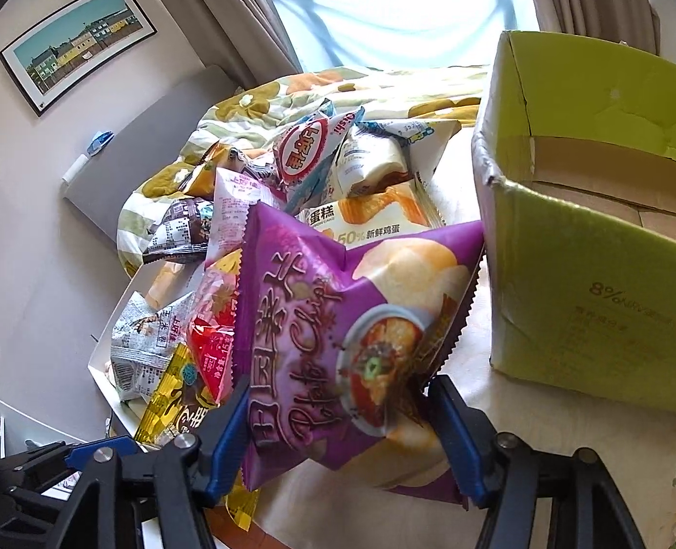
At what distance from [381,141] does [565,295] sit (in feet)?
0.547

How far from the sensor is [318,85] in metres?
1.099

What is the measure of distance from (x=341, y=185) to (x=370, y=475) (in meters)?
0.177

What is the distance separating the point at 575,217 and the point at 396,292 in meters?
0.053

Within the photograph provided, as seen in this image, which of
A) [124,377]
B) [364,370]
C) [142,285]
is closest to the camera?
[364,370]

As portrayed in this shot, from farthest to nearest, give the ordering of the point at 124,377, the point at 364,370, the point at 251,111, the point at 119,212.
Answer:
the point at 251,111 > the point at 119,212 > the point at 124,377 > the point at 364,370

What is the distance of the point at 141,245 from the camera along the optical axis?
84.9cm

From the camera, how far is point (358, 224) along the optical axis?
17.3 centimetres

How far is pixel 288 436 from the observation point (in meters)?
0.086

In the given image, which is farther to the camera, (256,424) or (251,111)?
(251,111)

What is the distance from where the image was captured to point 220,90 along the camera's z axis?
1.290m

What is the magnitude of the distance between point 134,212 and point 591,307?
1.133 metres

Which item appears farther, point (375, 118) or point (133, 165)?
point (133, 165)

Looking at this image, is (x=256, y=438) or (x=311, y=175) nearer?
(x=256, y=438)

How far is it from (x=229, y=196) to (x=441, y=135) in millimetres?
190

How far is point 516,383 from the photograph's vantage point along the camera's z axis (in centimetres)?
13.2

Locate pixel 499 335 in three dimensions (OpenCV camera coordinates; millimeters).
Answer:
(69, 25, 112)

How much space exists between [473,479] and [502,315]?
6.2 cm

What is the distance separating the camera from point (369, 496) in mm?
126

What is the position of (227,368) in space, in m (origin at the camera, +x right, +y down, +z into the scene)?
(-0.062, 0.051, 0.152)

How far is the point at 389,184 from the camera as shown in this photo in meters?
0.194

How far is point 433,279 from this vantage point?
0.086m

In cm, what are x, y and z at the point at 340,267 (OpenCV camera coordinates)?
(0.1, -0.2, 9.9)
